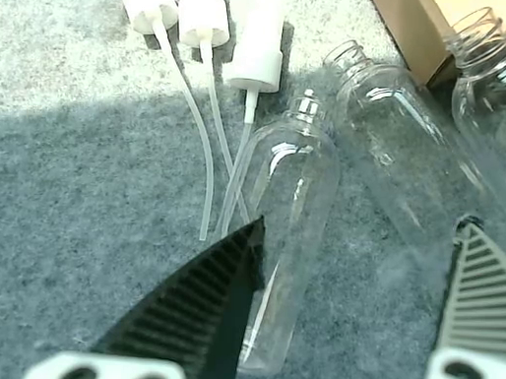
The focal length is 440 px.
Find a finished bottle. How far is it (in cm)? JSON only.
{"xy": [400, 139], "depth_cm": 20.0}
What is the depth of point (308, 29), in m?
0.217
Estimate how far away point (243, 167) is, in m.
0.208
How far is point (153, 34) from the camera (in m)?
0.220
